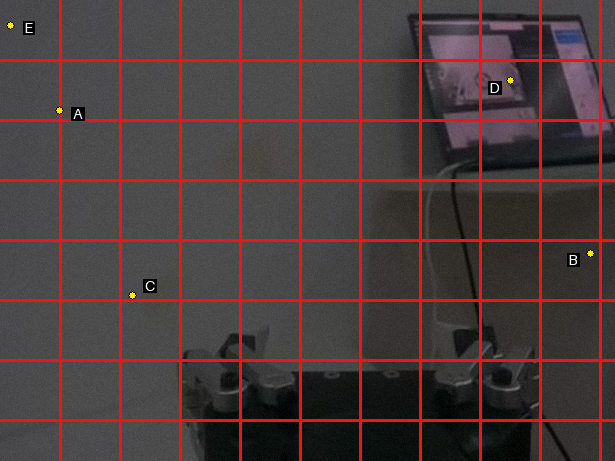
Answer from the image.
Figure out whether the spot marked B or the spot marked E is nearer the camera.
The spot marked E.

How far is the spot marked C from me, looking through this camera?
About 0.580 metres.

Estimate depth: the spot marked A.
About 0.541 metres.

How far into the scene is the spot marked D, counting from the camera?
About 0.652 metres.

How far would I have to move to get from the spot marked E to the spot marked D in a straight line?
About 0.699 metres.

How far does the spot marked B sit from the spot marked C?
About 0.836 metres.

